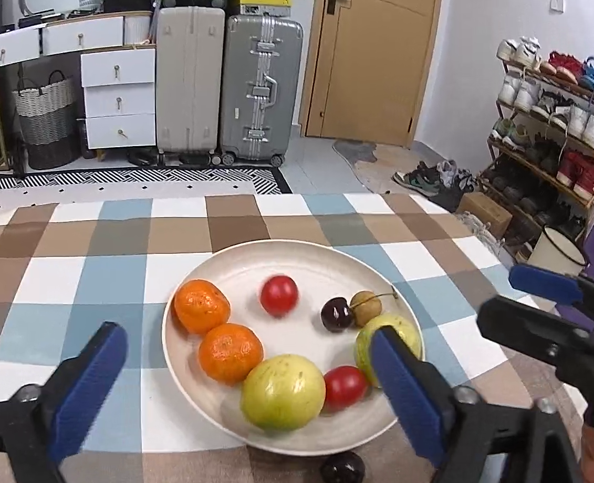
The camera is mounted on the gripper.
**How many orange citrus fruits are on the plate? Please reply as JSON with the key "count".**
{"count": 2}

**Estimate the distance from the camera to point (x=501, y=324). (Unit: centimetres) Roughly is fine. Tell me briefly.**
About 17 cm from the camera.

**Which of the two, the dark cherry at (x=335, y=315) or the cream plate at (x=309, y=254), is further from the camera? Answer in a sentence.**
The cream plate is the more distant one.

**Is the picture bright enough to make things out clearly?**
Yes, the scene is brightly and fairly evenly lit, so things are easy to make out.

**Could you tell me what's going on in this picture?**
A gripper's dark jaws with blue pads reach towards a round plate of mixed fruit on a checked tablecloth, with suitcases, white drawers, a door and a shoe rack in the room behind.

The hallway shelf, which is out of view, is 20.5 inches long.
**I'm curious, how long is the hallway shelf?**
The hallway shelf is 20.5 inches long.

